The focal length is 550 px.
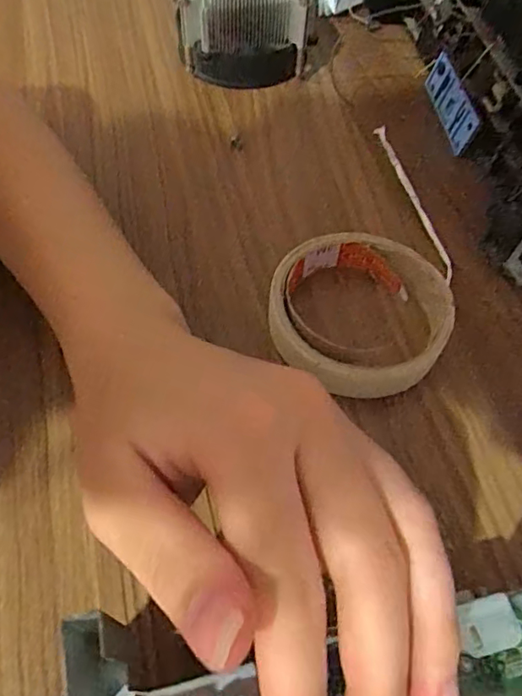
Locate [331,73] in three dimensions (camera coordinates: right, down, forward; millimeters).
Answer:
(50, -194, 389)

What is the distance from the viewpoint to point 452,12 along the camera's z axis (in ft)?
1.048

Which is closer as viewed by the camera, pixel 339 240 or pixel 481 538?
pixel 481 538

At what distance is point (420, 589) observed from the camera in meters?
0.127

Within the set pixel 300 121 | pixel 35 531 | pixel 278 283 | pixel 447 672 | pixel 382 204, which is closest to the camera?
pixel 447 672

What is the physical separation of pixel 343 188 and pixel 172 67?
0.545ft

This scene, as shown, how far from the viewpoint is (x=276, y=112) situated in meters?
0.380

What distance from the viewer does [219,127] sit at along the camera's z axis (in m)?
0.362

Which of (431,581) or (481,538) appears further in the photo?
(481,538)

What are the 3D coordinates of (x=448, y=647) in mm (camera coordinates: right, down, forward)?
(42, 68, 124)

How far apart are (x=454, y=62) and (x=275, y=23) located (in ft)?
0.387

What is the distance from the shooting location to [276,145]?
0.364 metres

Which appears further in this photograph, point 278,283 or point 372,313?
point 372,313

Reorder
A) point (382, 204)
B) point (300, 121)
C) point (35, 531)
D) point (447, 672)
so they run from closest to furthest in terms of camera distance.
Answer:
1. point (447, 672)
2. point (35, 531)
3. point (382, 204)
4. point (300, 121)

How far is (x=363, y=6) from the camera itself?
0.432m

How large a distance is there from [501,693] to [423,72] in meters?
0.372

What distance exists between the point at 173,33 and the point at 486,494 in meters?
0.386

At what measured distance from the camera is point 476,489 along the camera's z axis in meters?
0.238

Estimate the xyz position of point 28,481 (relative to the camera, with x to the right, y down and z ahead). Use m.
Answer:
(-0.099, 0.057, 0.234)

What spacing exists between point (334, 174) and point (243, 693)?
28.4 centimetres

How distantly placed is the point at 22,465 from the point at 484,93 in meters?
0.311

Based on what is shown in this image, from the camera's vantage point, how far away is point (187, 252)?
0.313 meters

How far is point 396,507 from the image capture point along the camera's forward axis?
0.436ft
